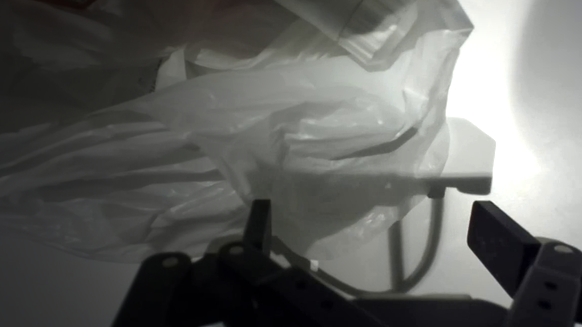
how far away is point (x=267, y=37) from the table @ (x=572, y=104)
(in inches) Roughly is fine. 6
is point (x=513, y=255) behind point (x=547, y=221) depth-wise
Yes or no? No.
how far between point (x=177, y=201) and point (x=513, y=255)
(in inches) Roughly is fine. 6
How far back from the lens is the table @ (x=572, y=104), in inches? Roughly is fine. 7
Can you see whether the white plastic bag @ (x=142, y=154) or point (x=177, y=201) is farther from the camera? point (x=177, y=201)
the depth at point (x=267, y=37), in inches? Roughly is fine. 7
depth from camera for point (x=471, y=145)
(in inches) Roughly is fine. 7
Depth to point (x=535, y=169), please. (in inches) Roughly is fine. 7
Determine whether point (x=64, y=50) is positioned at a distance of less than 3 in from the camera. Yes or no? No.
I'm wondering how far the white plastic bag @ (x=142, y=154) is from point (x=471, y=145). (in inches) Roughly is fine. 6
